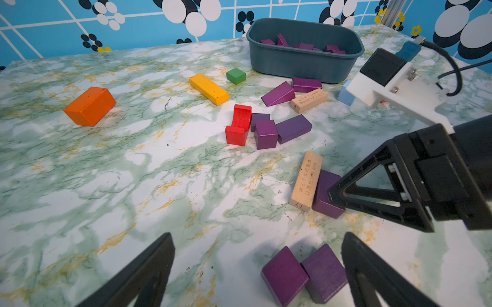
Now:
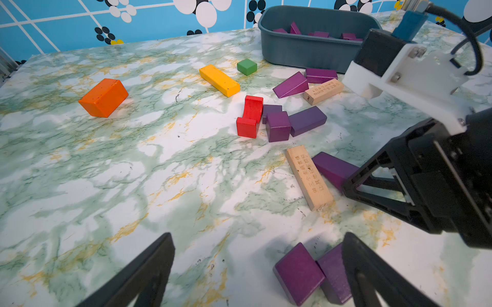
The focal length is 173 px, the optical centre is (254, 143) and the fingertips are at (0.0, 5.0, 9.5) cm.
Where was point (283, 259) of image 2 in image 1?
[270, 263]
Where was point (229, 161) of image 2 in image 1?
[218, 169]
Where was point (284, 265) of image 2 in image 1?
[271, 268]
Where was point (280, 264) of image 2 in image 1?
[267, 268]
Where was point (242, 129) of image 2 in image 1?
[230, 137]
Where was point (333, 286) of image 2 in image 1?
[316, 287]
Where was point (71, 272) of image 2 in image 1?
[54, 286]
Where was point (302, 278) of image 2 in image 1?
[288, 280]
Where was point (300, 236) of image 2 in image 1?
[287, 239]
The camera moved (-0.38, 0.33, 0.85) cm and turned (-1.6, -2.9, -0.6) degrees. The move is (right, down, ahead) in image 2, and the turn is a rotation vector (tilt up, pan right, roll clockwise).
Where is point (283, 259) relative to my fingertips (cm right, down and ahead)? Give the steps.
Same point in image 1: (270, 263)
Lens distortion: small
Without the rotation = (270, 263) rotated by (1.6, 2.9, 0.6) degrees = (277, 257)
Parallax in x = 277 − 283 = -6 px, too small to triangulate
Depth ≈ 14.3 cm
Right of the camera ≈ 2.4 cm
Down from the camera ≈ 9.0 cm
Offset = (right, down, depth) − fingertips = (2.4, 9.0, 14.3) − (0.0, 5.0, 9.5) = (2.4, 4.0, 4.8) cm
Is that point where the fingertips would close? no
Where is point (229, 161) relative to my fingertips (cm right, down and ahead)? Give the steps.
Same point in image 1: (218, 169)
Lens distortion: small
Without the rotation = (218, 169) rotated by (1.6, 2.9, 0.6) degrees = (227, 164)
Parallax in y = 164 − 161 = 3 px, too small to triangulate
Depth ≈ 23.4 cm
Right of the camera ≈ -3.3 cm
Down from the camera ≈ 2.3 cm
Offset = (right, down, depth) − fingertips = (-3.3, 2.3, 23.4) − (0.0, 5.0, 9.5) = (-3.3, -2.7, 13.9) cm
Is that point where the fingertips would close? no
